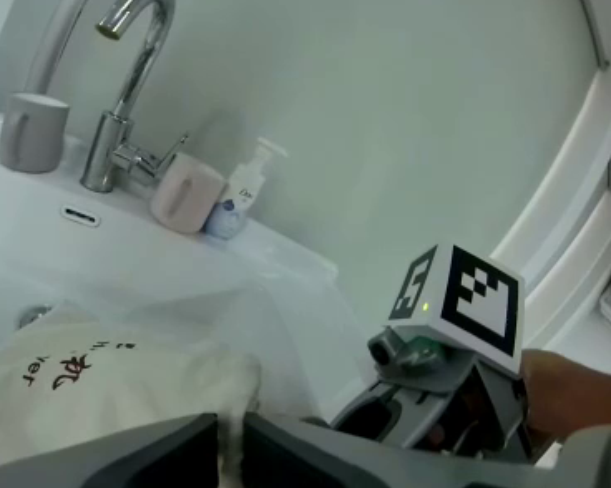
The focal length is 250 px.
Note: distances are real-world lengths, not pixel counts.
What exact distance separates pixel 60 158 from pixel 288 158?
1.498ft

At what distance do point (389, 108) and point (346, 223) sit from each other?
31.5cm

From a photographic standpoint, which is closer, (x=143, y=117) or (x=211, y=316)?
(x=211, y=316)

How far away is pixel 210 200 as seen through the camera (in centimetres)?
33.9

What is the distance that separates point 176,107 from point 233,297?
15.91 inches

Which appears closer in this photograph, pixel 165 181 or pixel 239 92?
pixel 165 181

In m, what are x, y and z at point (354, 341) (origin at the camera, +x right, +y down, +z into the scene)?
(0.095, 0.172, 0.446)

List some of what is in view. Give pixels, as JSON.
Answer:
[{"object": "bag", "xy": [62, 387]}]

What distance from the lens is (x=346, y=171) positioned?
663 millimetres

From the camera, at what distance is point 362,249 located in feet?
2.607

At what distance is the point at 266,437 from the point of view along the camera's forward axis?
0.073m

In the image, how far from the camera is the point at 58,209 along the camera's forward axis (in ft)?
0.727

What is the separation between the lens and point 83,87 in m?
0.348

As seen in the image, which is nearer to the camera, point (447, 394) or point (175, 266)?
point (447, 394)

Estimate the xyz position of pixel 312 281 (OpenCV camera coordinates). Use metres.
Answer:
(0.018, 0.083, 0.572)

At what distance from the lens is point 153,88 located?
416 mm

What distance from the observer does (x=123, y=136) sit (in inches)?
10.59

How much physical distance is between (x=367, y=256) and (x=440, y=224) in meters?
0.305
